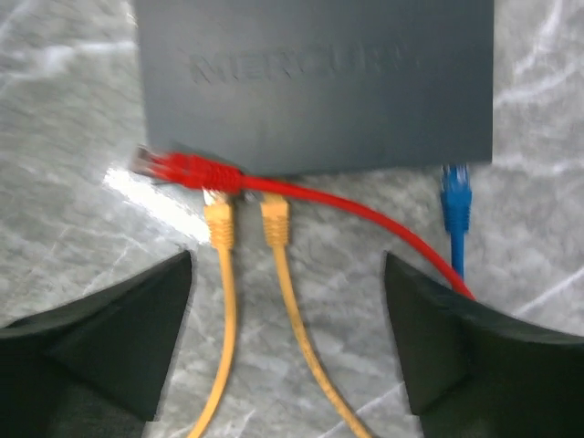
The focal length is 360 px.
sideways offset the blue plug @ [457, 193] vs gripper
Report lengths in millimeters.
83 mm right
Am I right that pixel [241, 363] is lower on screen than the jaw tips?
yes
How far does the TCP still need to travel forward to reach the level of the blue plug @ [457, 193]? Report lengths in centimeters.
about 4.0 cm
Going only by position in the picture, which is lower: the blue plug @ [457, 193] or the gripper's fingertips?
the gripper's fingertips
